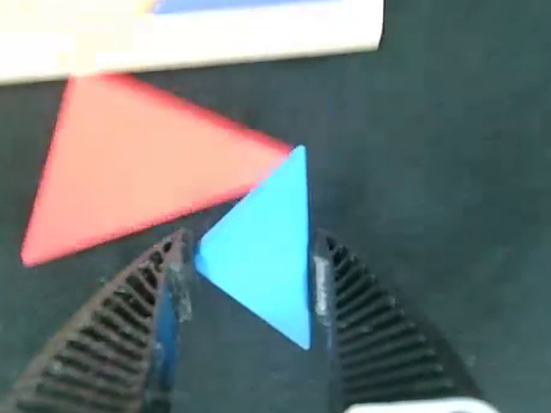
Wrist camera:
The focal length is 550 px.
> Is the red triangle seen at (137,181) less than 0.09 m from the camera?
no
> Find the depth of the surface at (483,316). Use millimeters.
220
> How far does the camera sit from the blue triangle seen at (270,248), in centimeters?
15.5
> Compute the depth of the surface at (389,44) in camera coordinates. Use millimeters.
161
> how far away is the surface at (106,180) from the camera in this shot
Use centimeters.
16.8
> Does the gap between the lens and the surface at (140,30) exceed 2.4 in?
yes
